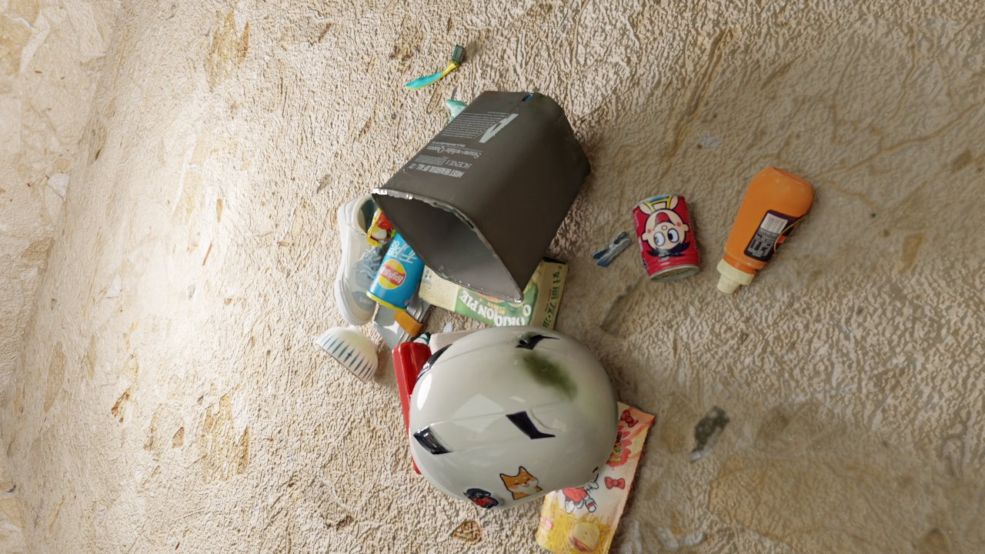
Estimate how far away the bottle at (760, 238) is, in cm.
78.5
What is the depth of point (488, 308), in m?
1.021
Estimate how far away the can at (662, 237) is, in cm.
85.5
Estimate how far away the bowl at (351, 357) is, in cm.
123.8
